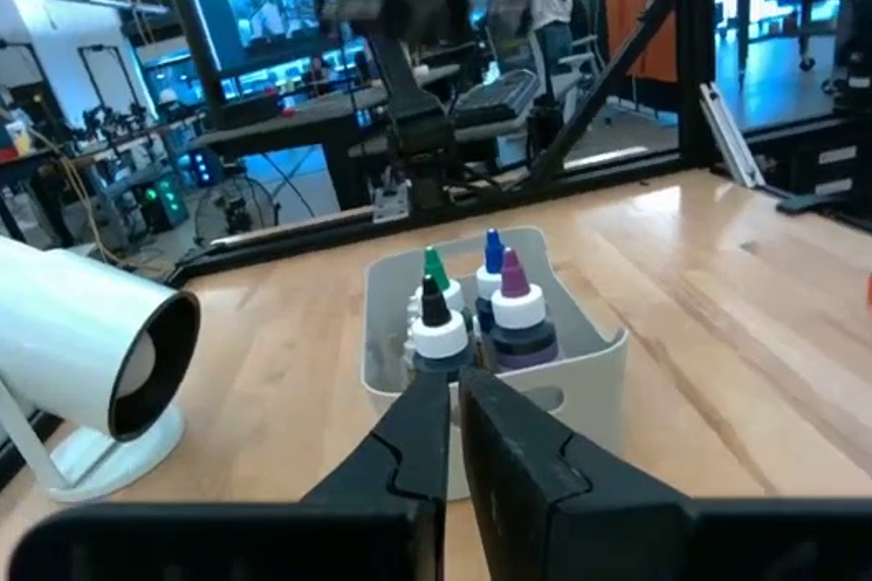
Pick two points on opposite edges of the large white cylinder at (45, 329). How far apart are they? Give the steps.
Real size ≈ 9.8 cm
Edges: (19, 396), (76, 254)
Size in the image = √((76 − 19)² + (396 − 254)²) = 153 px
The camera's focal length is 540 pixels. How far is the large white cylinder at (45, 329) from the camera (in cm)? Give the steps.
Distance = focal length × real size / size in the image = 540 × 9.8 / 153 = 34.6 cm
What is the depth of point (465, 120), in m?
1.006
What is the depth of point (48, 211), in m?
3.956
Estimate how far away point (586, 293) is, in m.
0.485
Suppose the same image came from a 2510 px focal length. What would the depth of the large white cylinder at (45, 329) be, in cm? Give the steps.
Distance = focal length × real size / size in the image = 2510 × 9.8 / 153 = 160.8 cm
